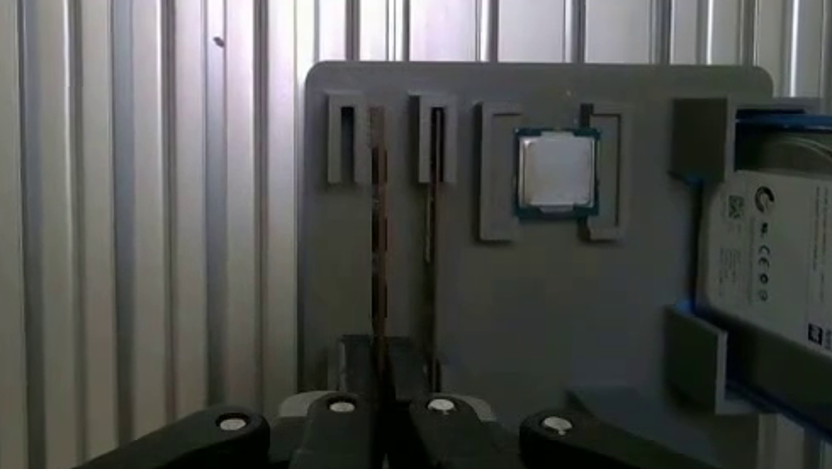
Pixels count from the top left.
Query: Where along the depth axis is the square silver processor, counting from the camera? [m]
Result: approximately 0.277m
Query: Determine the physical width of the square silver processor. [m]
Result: approximately 0.033m
